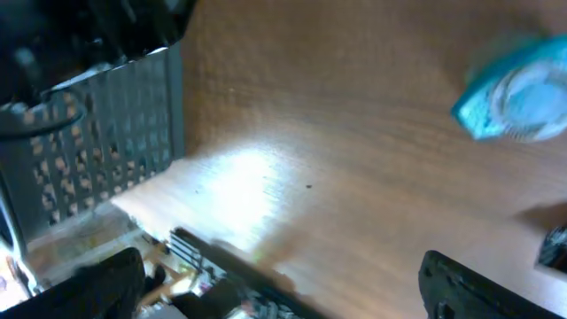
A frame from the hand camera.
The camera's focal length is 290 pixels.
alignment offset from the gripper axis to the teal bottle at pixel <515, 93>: right: 4.1 inches / up: 1.8 inches
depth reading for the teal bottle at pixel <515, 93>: 5.0 inches
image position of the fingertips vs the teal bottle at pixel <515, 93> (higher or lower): lower
